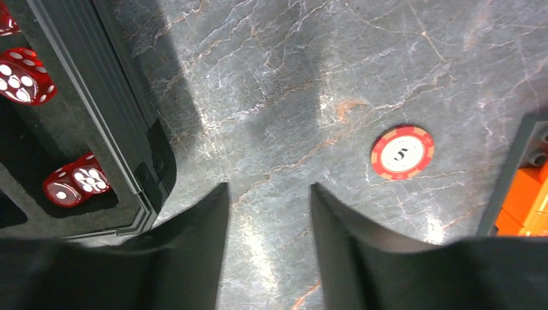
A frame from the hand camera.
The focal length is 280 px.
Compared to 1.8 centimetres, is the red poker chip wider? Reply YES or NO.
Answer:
YES.
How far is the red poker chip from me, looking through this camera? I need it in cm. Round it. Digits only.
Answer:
18
